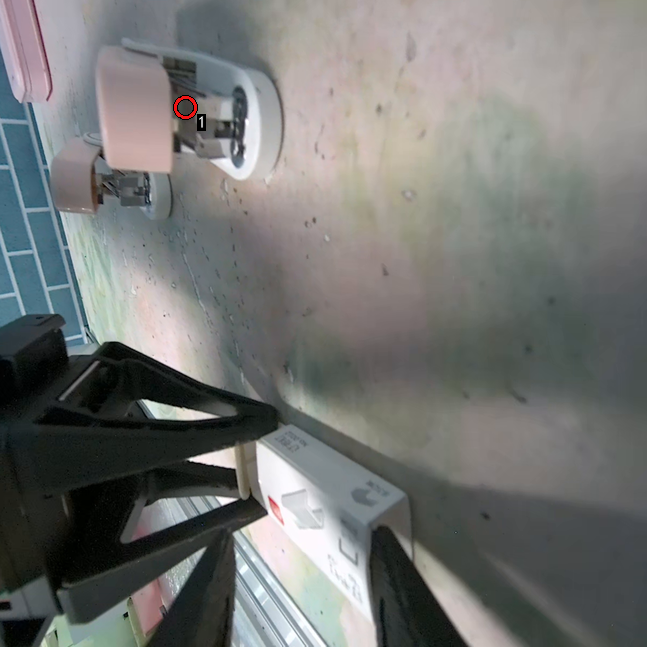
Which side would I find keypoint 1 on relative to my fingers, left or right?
left

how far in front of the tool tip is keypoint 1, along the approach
0.049 meters

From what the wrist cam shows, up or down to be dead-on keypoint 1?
up

